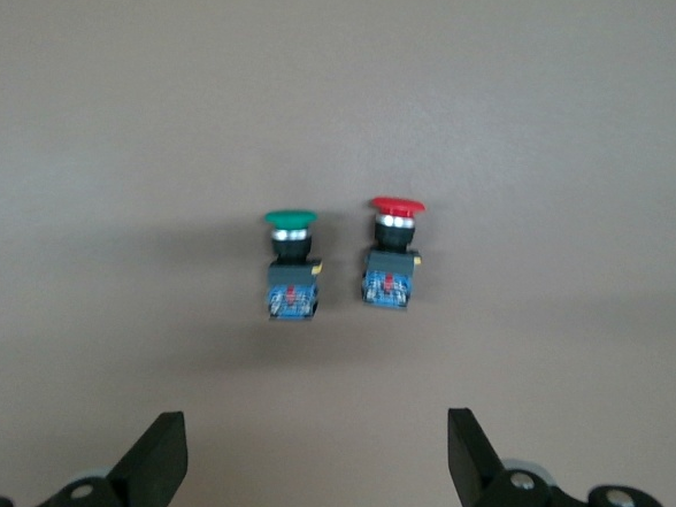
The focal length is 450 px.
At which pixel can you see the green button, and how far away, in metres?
[292,266], 0.325 metres

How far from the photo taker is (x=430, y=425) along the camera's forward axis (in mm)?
360

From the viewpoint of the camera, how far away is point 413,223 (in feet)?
1.052

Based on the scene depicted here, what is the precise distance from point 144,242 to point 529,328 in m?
0.310

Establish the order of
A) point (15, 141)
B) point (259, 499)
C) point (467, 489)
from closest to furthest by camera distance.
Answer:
1. point (467, 489)
2. point (15, 141)
3. point (259, 499)

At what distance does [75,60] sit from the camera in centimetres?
33.5

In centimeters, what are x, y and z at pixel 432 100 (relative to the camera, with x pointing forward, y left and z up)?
(32.7, -7.0, 11.3)

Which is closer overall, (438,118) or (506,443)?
(438,118)

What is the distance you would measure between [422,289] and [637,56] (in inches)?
9.05

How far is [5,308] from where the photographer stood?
14.29 inches

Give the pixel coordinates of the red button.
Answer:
(392, 254)

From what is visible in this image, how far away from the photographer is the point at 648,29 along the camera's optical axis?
0.313m

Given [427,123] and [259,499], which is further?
[259,499]

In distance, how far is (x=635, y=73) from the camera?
317 mm

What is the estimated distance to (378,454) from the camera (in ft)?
1.200

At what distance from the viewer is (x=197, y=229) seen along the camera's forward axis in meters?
0.348

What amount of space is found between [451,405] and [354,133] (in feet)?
0.749

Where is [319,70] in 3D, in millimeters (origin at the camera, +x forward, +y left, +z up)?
(328, 14, 135)

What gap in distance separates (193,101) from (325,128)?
0.332 feet
